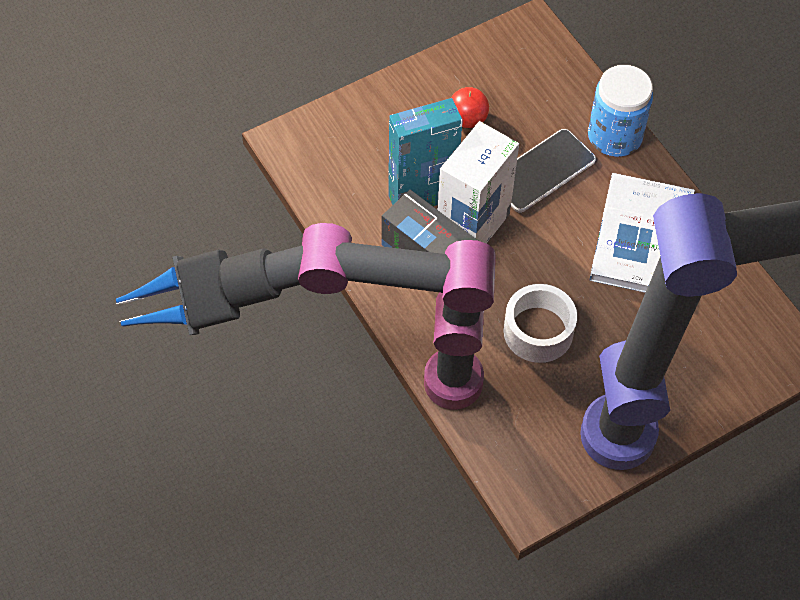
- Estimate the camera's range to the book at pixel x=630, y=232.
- 2.19 m
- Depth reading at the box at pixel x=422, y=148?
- 2.09 m
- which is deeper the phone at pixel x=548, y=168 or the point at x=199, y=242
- The point at x=199, y=242
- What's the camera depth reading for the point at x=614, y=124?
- 2.21 m
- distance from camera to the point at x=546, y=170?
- 2.25 m
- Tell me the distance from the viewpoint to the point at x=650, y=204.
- 2.21 m
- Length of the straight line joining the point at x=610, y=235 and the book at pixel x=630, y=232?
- 0.03 m
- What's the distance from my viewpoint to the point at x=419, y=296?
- 2.15 m
